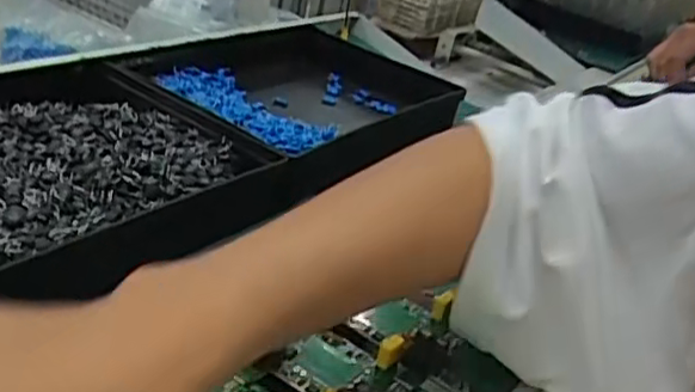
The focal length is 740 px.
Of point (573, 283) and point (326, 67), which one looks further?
point (326, 67)

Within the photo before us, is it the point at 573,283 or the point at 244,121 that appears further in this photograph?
the point at 244,121

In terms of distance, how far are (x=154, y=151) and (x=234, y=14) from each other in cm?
34.2

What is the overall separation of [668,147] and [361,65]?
1.173 feet

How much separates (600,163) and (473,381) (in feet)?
0.399

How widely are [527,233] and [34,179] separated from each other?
23.3 cm

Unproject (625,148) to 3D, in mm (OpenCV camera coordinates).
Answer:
(108, -18, 287)

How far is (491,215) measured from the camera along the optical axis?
0.302m

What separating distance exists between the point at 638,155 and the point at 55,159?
0.280 metres

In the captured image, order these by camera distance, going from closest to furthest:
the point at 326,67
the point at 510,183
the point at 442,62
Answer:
1. the point at 510,183
2. the point at 326,67
3. the point at 442,62

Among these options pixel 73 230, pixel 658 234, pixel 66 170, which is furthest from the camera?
pixel 66 170

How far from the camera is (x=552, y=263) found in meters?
0.297

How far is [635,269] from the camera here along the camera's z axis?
27.9 centimetres

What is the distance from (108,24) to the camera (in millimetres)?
1019

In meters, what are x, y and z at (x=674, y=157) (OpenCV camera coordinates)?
(0.120, -0.014, 0.271)

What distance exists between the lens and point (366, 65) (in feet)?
1.995

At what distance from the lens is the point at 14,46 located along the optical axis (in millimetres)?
625

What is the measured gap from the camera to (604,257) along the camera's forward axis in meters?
0.287

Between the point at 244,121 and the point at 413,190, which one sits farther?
the point at 244,121

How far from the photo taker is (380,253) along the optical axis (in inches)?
11.37

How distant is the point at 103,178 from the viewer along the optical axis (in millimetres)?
368

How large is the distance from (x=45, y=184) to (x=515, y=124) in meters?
0.224

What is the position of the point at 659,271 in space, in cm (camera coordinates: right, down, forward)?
(11.6, 2.8, 27.5)
